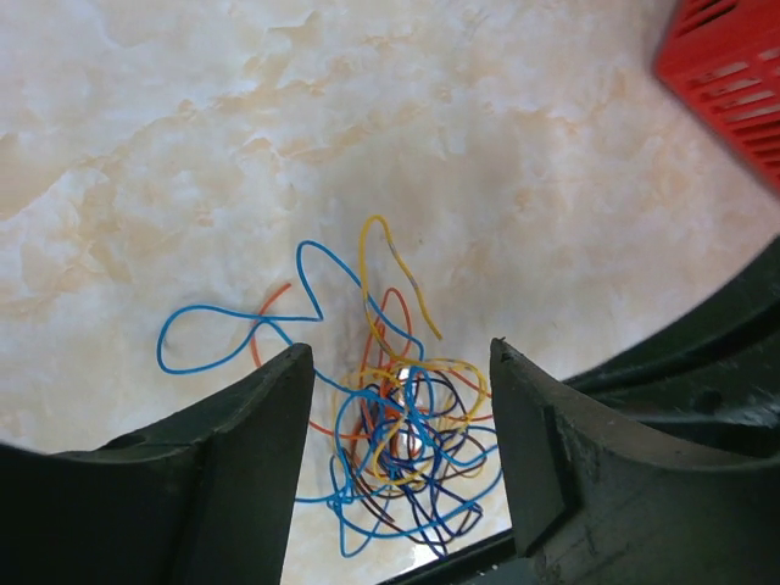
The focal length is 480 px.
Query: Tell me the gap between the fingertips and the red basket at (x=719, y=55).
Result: 28.3 cm
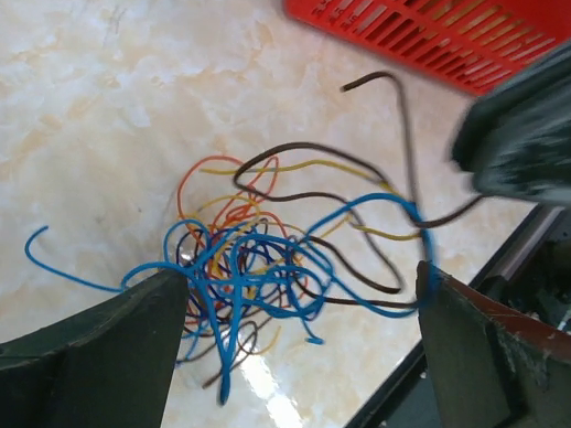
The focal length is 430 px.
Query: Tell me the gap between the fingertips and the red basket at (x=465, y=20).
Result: 30.6 cm
